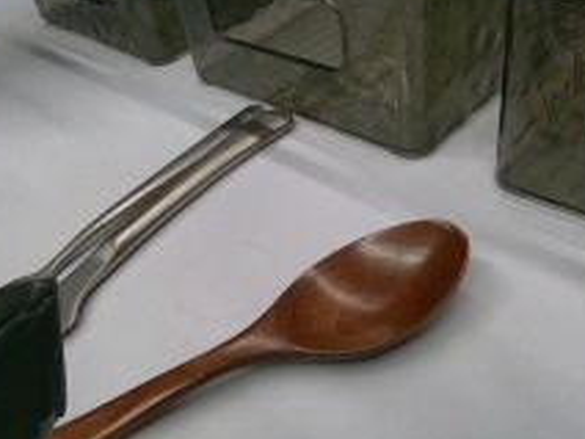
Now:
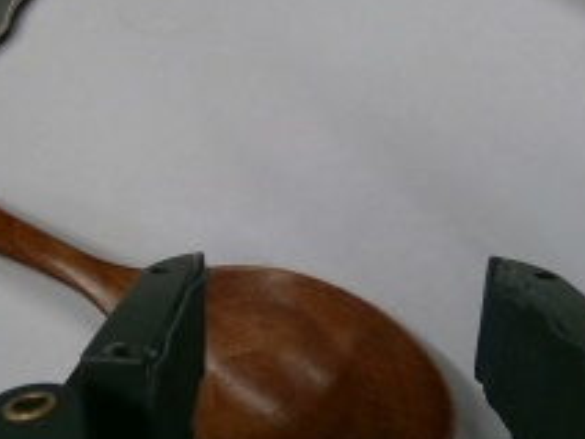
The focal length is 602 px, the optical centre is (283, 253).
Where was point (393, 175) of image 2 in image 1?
out of view
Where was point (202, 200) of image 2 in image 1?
out of view
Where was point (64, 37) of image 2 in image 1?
[128, 325]
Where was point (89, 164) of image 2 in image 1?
out of view
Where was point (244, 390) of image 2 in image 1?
out of view
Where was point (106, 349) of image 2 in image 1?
on the gripper
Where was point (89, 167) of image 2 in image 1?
out of view
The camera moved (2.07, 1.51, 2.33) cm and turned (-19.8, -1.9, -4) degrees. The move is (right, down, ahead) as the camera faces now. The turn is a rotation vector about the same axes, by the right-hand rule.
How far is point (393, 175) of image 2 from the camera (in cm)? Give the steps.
In image 1: out of view, so can't triangulate
Depth ≈ 14.2 cm
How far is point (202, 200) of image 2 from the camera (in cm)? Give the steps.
In image 1: out of view, so can't triangulate
Depth ≈ 14.7 cm
